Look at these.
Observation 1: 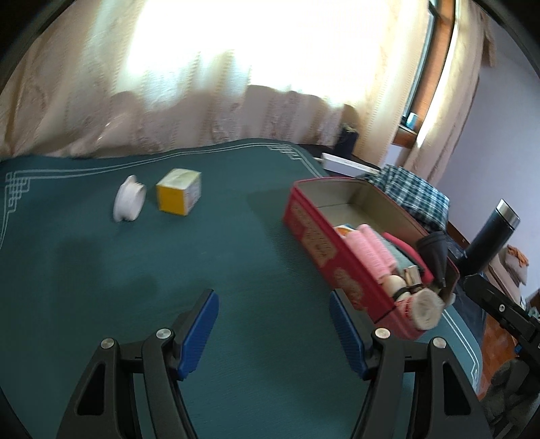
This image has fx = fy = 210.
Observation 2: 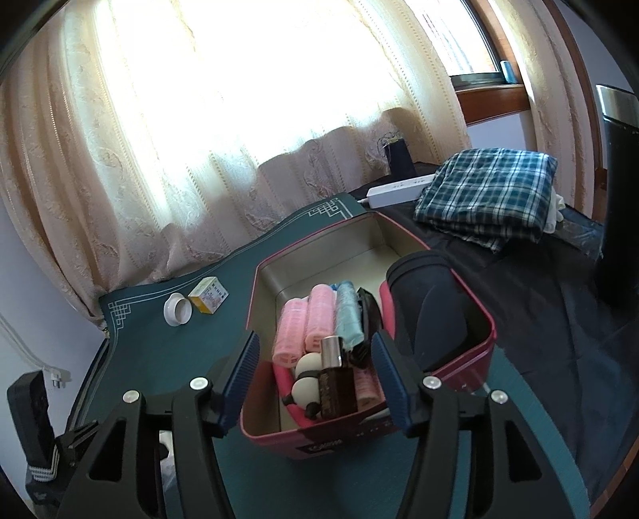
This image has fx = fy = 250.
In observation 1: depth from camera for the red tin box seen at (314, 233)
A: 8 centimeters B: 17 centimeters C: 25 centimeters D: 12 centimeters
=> C
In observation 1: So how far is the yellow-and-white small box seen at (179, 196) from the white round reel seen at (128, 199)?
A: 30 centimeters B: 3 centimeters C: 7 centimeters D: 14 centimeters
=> C
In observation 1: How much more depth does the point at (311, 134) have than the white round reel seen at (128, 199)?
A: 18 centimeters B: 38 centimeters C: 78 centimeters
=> B
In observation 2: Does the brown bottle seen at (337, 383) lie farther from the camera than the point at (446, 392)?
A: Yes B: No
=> A
